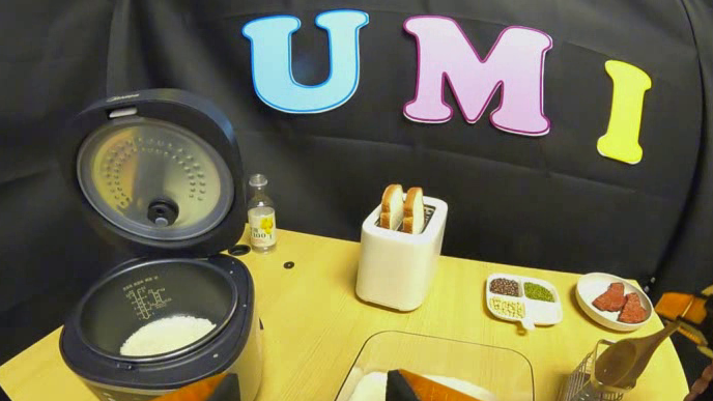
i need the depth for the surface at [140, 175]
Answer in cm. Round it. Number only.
34
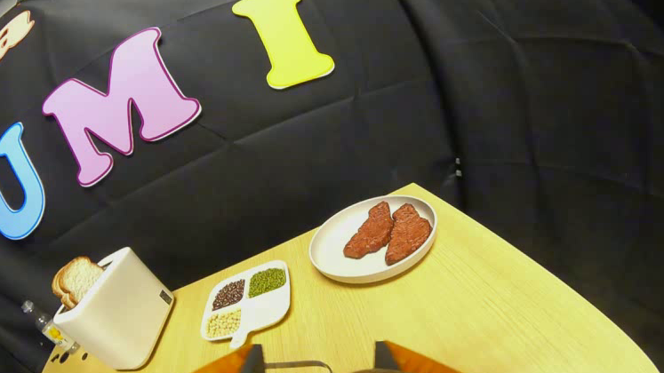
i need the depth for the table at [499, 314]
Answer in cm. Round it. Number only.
22
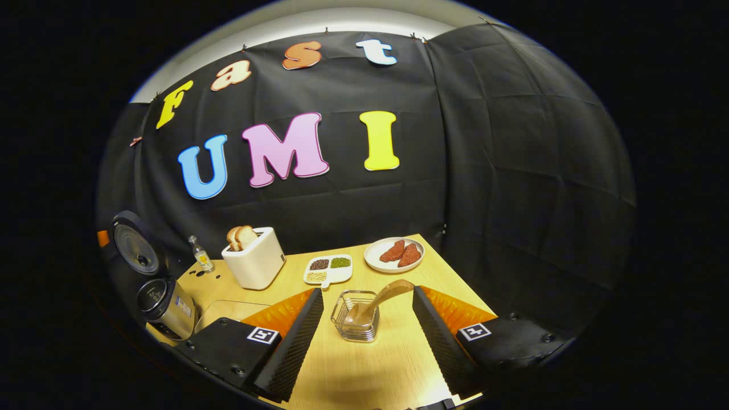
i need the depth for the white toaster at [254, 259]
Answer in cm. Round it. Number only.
45
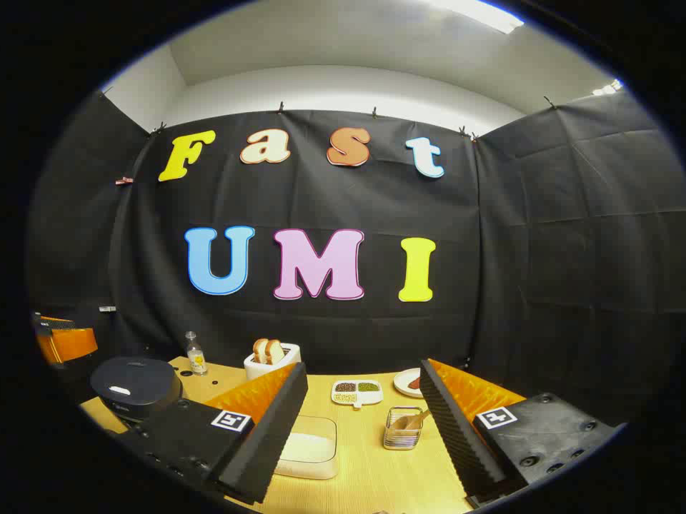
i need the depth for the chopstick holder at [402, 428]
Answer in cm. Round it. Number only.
33
